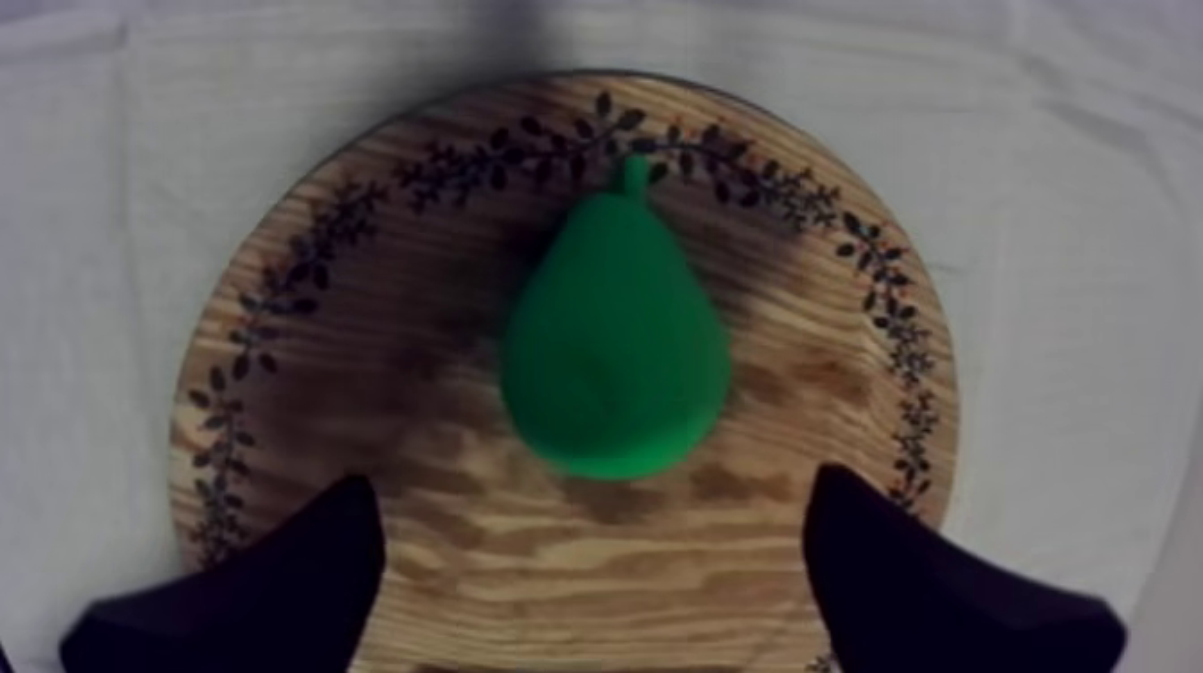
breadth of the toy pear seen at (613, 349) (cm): 5.9
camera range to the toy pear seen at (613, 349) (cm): 17.2
